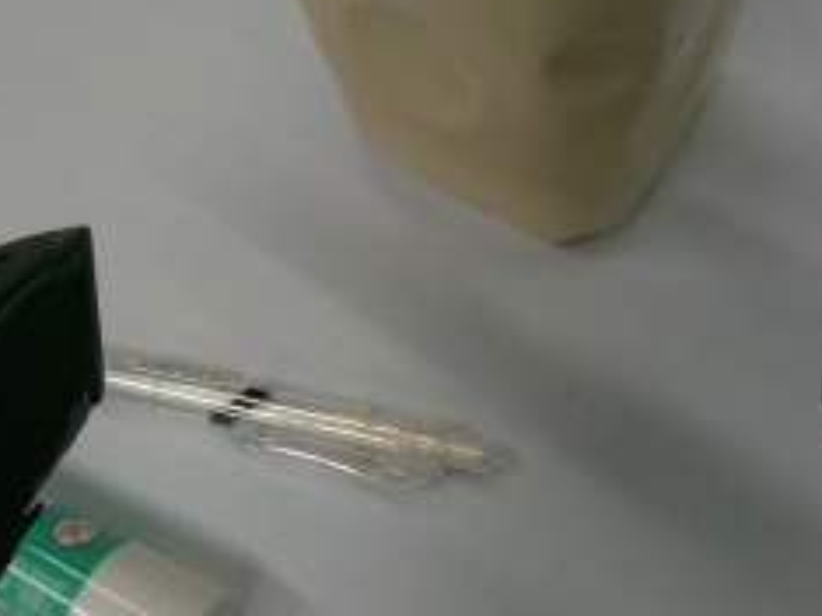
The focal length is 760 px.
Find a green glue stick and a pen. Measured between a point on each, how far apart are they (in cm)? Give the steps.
Green glue stick: pixel (82, 572), depth ≈ 15.4 cm
Pen: pixel (383, 449), depth ≈ 17.2 cm
Gap across the image ≈ 6.5 cm
Depth gap = 17.2 − 15.4 = 1.8 cm
Total distance = √(gap across the image² + depth gap²) = √(6.5² + 1.8²) = 6.7 cm
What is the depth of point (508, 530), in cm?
16.0
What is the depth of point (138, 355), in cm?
19.5
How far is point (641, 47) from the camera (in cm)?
12.5
